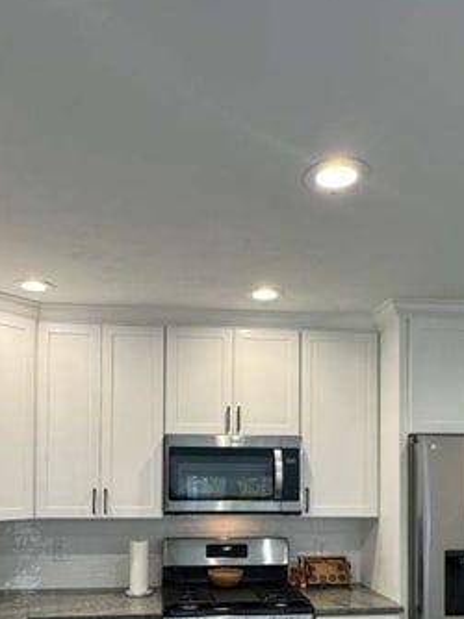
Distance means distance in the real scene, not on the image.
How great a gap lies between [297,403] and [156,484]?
90 cm

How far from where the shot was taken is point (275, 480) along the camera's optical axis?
10.3ft

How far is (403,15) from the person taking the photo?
1.30 m

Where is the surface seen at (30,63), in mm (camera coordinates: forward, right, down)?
(1425, -419, -482)

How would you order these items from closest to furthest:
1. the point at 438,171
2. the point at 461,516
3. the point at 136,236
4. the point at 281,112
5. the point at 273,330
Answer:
the point at 281,112
the point at 438,171
the point at 136,236
the point at 461,516
the point at 273,330

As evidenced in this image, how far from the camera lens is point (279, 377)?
11.1 ft

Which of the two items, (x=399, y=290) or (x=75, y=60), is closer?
(x=75, y=60)

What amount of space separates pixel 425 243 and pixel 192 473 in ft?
5.22

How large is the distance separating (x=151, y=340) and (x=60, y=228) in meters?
1.15

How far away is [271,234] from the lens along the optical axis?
2.36m

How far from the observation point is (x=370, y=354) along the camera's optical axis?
11.5 feet

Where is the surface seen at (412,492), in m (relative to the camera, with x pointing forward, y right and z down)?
(2.90, 0.89, 0.91)

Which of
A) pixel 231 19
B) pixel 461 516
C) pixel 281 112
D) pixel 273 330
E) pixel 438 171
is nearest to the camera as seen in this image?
pixel 231 19

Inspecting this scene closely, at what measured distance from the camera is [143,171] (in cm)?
189

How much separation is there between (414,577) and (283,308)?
5.07 feet

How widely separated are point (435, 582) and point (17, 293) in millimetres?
2490

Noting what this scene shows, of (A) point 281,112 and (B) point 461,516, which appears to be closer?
(A) point 281,112

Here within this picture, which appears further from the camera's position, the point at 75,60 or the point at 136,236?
the point at 136,236

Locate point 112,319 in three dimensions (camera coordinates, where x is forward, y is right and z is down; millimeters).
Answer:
(3360, -646, 85)

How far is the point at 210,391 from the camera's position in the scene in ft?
10.9

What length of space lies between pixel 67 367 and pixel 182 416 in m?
0.66

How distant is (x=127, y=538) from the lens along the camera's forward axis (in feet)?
11.1

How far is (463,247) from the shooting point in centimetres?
251
